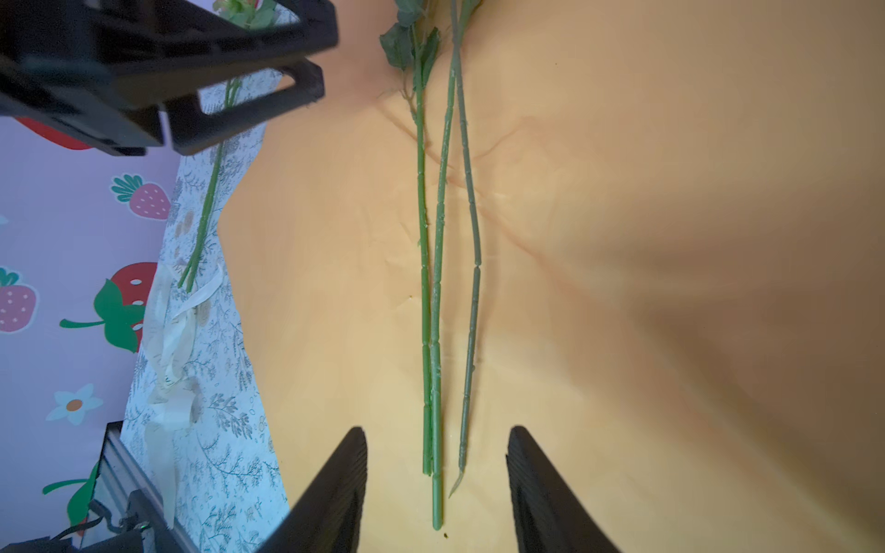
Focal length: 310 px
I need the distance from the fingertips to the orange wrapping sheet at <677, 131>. about 17.3 cm
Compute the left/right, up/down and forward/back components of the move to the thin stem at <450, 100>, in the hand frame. right 1.3 cm, up 8.9 cm, forward 19.7 cm
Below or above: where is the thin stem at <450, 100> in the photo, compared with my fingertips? above
